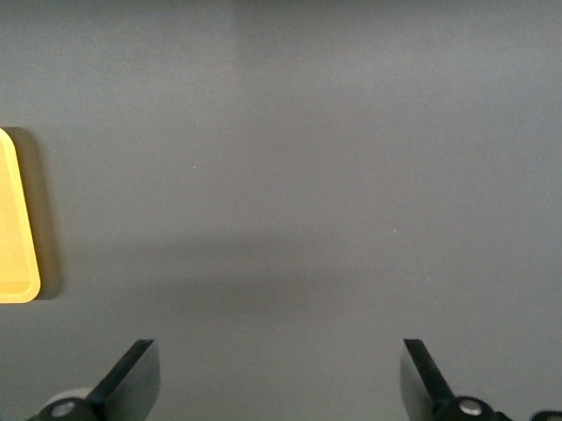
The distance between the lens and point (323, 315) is 60.6 centimeters.
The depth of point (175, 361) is 65.2 centimeters.
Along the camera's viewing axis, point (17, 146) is 60.3 centimeters out.
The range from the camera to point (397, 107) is 53.0 centimeters.
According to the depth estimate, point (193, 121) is 56.6 centimeters from the camera.
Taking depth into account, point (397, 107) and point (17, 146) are 53.7 centimeters apart.
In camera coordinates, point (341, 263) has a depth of 58.5 centimeters.
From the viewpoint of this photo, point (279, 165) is 56.5 centimeters away.
